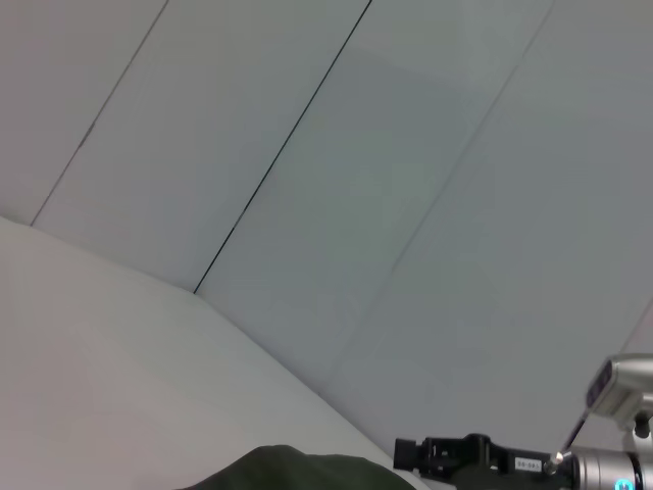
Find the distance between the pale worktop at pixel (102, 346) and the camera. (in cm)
approx. 67.0 cm
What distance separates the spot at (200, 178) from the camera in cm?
approx. 122.5 cm
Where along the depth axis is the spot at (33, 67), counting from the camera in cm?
approx. 93.2 cm
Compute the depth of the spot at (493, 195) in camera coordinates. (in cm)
approx. 105.6 cm
